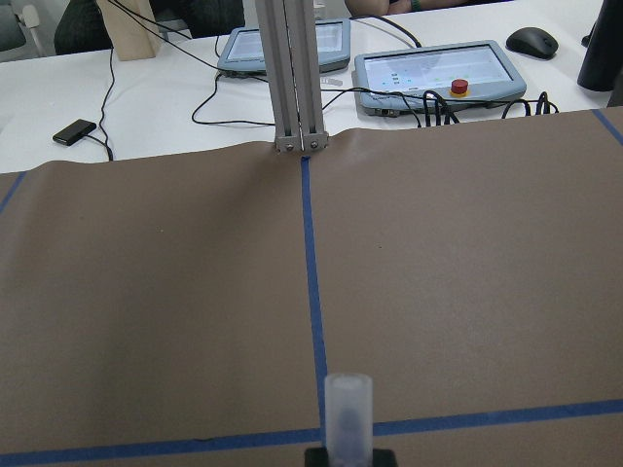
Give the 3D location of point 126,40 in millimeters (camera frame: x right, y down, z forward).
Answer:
(-455, -470, 1099)

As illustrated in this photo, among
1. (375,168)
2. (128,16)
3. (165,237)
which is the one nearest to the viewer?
(165,237)

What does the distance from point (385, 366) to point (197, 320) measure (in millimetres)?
182

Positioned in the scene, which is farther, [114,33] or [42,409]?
[114,33]

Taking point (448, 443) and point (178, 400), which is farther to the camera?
point (178, 400)

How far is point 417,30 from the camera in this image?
3.602 ft

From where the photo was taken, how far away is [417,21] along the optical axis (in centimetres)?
113.5

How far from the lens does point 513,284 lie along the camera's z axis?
1.394 ft

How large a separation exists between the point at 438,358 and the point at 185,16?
131.3cm

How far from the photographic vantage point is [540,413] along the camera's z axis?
0.340 m

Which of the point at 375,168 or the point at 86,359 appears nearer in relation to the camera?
the point at 86,359

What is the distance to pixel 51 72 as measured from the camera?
1133 mm

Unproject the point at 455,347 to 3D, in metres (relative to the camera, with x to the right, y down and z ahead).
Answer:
(0.123, 0.099, 0.385)

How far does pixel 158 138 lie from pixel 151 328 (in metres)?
0.538

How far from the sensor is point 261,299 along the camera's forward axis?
0.440m

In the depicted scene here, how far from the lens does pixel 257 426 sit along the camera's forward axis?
0.353 m

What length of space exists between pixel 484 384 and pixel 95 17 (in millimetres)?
1363

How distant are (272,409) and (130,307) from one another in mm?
184

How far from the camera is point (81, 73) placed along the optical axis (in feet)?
3.646

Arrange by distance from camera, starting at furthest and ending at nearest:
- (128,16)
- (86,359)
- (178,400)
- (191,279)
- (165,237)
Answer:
(128,16) > (165,237) > (191,279) > (86,359) > (178,400)

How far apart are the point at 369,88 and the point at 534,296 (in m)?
0.573

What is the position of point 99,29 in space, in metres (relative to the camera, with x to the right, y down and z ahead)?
(-0.587, -0.561, 1.241)

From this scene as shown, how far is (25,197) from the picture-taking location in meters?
0.591
